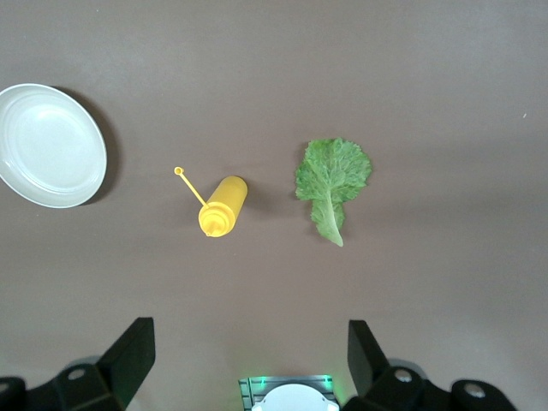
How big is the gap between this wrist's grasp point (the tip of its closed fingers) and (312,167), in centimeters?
38.2

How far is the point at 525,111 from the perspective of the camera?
495 millimetres

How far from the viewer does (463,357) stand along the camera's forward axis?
651 millimetres

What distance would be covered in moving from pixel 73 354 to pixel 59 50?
59.6 centimetres

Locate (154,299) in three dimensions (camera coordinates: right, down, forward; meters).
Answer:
(-0.236, 0.179, 0.641)

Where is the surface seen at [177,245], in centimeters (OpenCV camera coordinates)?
(-17.8, 6.9, 59.9)

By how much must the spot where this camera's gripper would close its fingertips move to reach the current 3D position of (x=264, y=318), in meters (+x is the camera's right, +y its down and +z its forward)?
(-0.013, 0.158, 0.480)

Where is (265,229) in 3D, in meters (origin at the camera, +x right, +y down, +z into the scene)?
(-0.018, 0.040, 0.581)

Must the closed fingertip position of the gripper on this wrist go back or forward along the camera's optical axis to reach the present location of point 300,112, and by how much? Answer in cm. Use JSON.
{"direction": "forward", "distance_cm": 34.8}

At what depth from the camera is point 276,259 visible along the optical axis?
0.600m

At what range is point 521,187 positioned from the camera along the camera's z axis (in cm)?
53.3

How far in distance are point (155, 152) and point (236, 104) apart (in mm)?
158

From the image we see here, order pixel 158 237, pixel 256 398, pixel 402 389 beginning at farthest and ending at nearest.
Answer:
1. pixel 256 398
2. pixel 158 237
3. pixel 402 389

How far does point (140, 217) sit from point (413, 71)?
50.3cm

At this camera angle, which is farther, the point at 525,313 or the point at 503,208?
the point at 525,313

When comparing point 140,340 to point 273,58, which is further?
point 273,58

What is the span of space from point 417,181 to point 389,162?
59mm

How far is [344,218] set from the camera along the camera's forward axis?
0.565 m

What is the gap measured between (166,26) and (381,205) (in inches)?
17.02

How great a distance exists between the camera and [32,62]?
0.505m

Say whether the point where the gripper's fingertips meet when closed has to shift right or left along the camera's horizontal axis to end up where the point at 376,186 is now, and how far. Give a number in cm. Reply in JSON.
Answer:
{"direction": "right", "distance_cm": 17.6}

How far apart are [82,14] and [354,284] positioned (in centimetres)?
61.6

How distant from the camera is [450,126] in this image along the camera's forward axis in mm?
507

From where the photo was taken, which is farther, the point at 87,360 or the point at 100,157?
the point at 87,360

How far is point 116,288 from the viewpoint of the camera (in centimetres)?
63.7

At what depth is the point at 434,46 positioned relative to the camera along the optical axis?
1.549 feet

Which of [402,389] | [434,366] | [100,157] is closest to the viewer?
[402,389]
